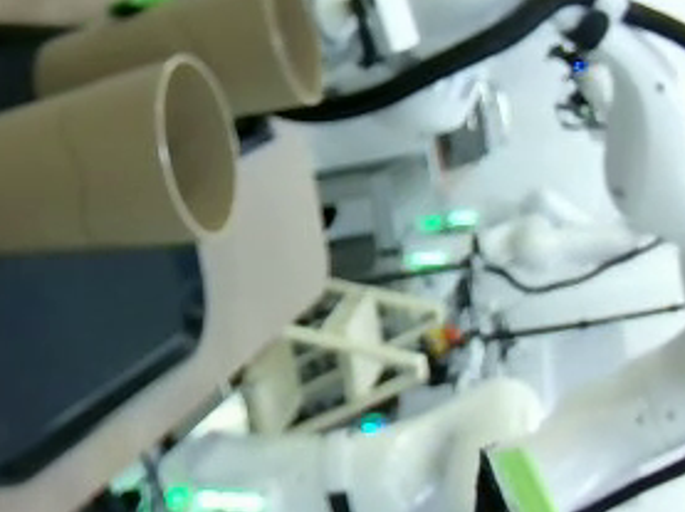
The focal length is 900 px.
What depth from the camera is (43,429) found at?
1.729ft

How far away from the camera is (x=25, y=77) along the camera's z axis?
0.539 meters

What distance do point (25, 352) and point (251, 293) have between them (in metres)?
0.384

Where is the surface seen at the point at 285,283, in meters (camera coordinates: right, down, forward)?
(-0.061, 0.030, 0.987)

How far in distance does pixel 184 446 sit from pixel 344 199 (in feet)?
5.871

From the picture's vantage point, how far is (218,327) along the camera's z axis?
0.797m

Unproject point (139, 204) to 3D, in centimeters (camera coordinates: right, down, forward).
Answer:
(-8.8, -2.2, 38.3)

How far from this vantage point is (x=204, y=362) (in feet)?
2.493

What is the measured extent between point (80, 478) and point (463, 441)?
0.496 m

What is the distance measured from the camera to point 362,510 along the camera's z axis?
982 mm

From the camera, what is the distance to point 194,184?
446 millimetres

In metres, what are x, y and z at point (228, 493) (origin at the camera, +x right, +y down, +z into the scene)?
(-0.121, 0.270, 0.990)

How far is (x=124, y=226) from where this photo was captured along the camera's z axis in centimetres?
39.4

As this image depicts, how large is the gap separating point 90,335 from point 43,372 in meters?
0.063

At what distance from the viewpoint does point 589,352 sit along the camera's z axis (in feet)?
10.140

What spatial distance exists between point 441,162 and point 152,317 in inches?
65.19

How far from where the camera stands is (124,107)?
0.375 m
